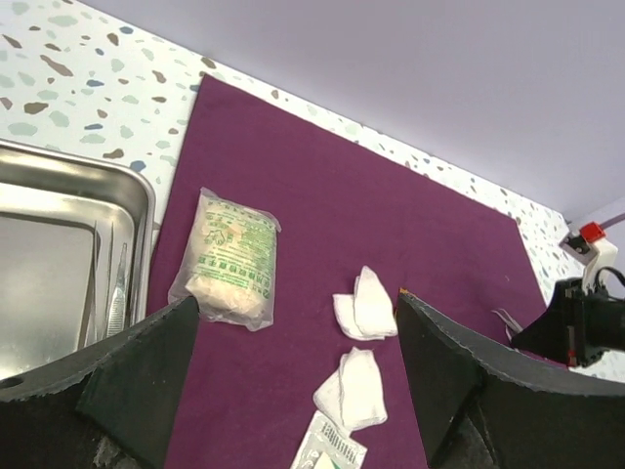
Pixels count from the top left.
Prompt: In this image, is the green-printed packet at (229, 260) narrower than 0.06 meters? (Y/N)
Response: N

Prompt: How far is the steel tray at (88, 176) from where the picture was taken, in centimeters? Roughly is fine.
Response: 30 centimeters

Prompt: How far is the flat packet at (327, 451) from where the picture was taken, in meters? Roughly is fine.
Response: 0.31 meters

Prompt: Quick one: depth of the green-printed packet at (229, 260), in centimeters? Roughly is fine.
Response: 33 centimeters

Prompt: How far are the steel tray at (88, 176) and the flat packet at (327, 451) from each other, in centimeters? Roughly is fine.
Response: 30 centimeters

